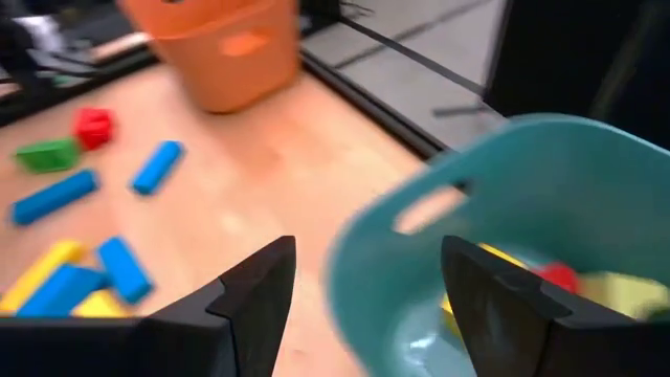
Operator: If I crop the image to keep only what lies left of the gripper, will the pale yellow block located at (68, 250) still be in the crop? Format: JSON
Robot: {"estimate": "yes"}
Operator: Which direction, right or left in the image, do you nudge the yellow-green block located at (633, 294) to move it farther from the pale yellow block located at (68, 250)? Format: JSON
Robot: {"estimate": "right"}
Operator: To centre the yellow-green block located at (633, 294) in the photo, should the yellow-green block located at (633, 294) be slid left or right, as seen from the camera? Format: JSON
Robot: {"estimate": "left"}
